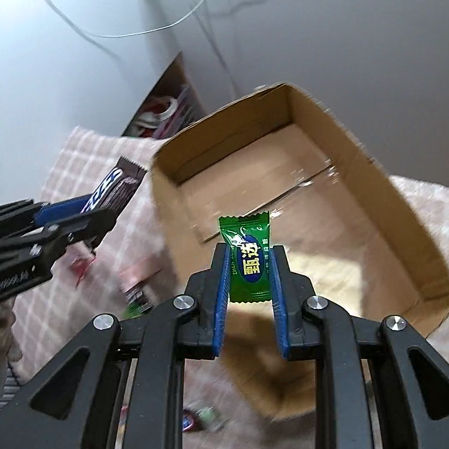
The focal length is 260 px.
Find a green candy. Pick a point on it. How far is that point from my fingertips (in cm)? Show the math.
Where the fingertips would meet: pixel (248, 258), depth: about 12.9 cm
Green candy: pixel (245, 235), depth: about 12.5 cm
Ahead = object depth - fingertip depth = 12.5 - 12.9 = -0.4 cm
Right of the fingertips: about -0.1 cm
Down from the fingertips: about -1.3 cm
Distance = sqrt(ahead^2 + right^2 + down^2) = sqrt((-0.4)^2 + (-0.1)^2 + (-1.3)^2) = 1.4 cm
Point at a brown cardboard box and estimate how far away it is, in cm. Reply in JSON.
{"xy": [274, 152], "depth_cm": 28.1}
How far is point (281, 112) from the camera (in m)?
0.281
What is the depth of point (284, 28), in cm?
51.2
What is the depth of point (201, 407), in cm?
18.1
